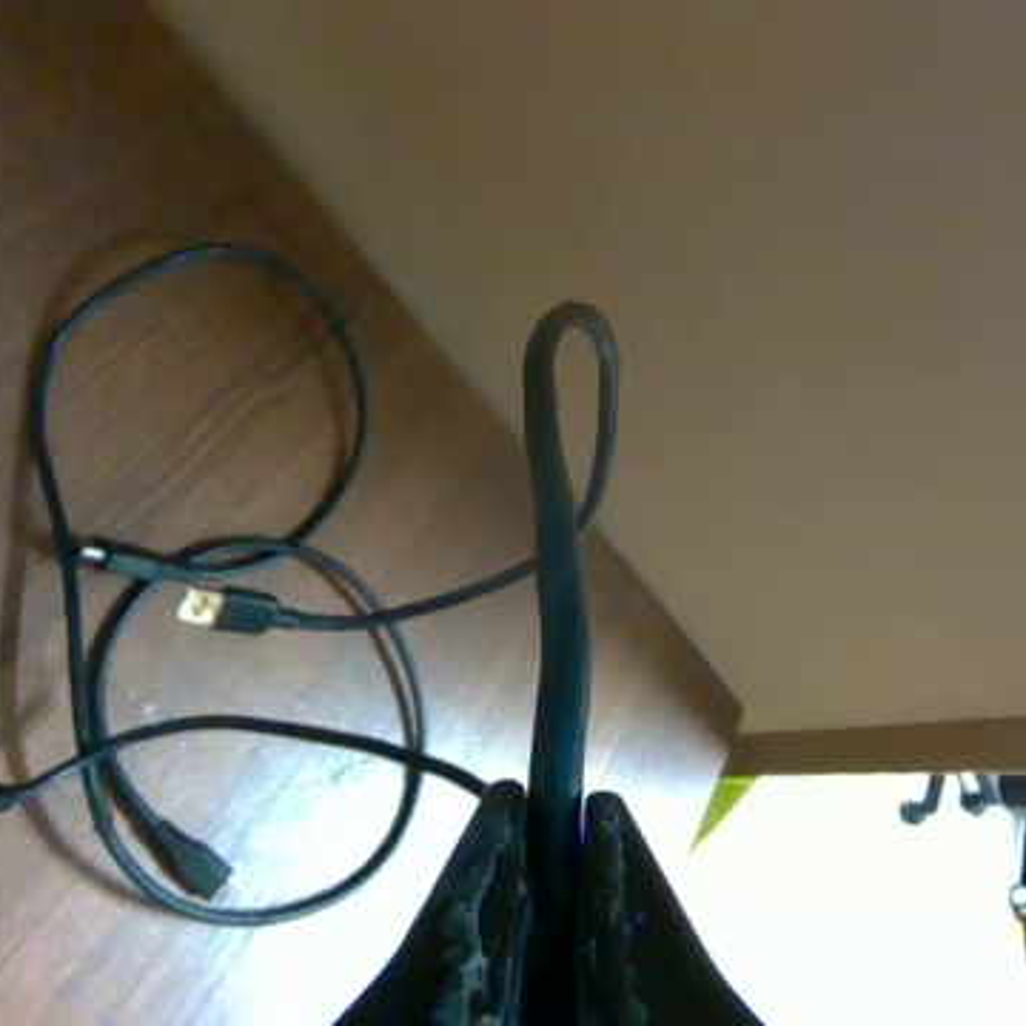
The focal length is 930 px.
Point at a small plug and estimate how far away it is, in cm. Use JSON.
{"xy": [189, 859], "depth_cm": 38.7}
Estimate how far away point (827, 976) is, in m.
2.078
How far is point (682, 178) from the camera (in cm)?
43.3
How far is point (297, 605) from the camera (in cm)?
45.7
